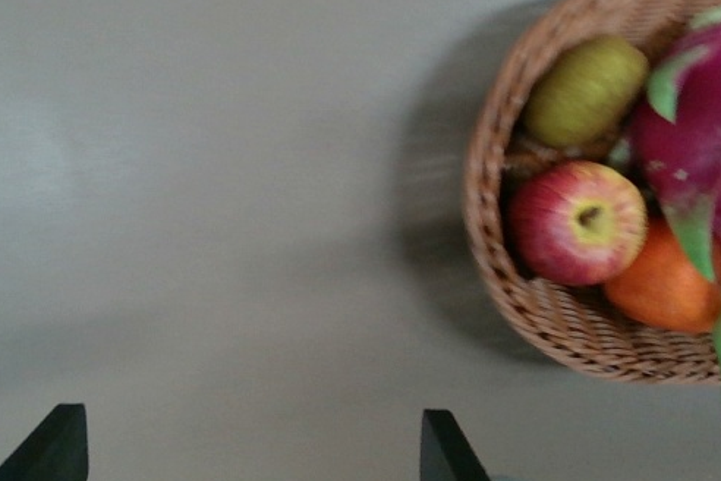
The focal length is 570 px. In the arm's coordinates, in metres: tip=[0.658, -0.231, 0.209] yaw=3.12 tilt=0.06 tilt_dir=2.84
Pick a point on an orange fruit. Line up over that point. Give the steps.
Orange fruit: pixel (661, 292)
Spot straight below the gripper: (255, 286)
Offset right in the picture ≈ 0.230 m
Offset up in the picture ≈ 0.003 m
Picture right, in the arm's axes = (cos(yaw), sin(yaw)) = (cos(3.12), sin(3.12)) = (-1.000, 0.022)
Picture up, in the arm's axes = (-sin(yaw), cos(yaw)) = (-0.022, -1.000)
Move = offset right × picture right + offset up × picture up = 0.230 × (-1.000, 0.022) + 0.003 × (-0.022, -1.000) = (-0.230, 0.002) m
Goal = tip + move = (0.658, -0.231) + (-0.230, 0.002) = (0.428, -0.229) m
Distance to move = √((-0.230)² + 0.002²) = 0.230 m
Lined up before moving (within 0.02 m)? 0.230 ≥ 0.02, so no
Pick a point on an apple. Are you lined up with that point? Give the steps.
Apple: pixel (576, 219)
Spot straight below the gripper: (255, 286)
Offset right in the picture ≈ 0.178 m
Offset up in the picture ≈ 0.047 m
Picture right, in the arm's axes = (cos(yaw), sin(yaw)) = (cos(3.12), sin(3.12)) = (-1.000, 0.022)
Picture up, in the arm's axes = (-sin(yaw), cos(yaw)) = (-0.022, -1.000)
Move = offset right × picture right + offset up × picture up = 0.178 × (-1.000, 0.022) + 0.047 × (-0.022, -1.000) = (-0.179, -0.043) m
Goal = tip + move = (0.658, -0.231) + (-0.179, -0.043) = (0.479, -0.274) m
Distance to move = √((-0.179)² + (-0.043)²) = 0.184 m
Lined up (within 0.02 m)? 0.184 ≥ 0.02, so no
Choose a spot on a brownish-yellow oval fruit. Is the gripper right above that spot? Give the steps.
Brownish-yellow oval fruit: pixel (583, 96)
Spot straight below the gripper: (255, 286)
Offset right in the picture ≈ 0.181 m
Offset up in the picture ≈ 0.113 m
Picture right, in the arm's axes = (cos(yaw), sin(yaw)) = (cos(3.12), sin(3.12)) = (-1.000, 0.022)
Picture up, in the arm's axes = (-sin(yaw), cos(yaw)) = (-0.022, -1.000)
Move = offset right × picture right + offset up × picture up = 0.181 × (-1.000, 0.022) + 0.113 × (-0.022, -1.000) = (-0.183, -0.109) m
Goal = tip + move = (0.658, -0.231) + (-0.183, -0.109) = (0.475, -0.340) m
Distance to move = √((-0.183)² + (-0.109)²) = 0.213 m
Lined up (within 0.02 m)? 0.213 ≥ 0.02, so no
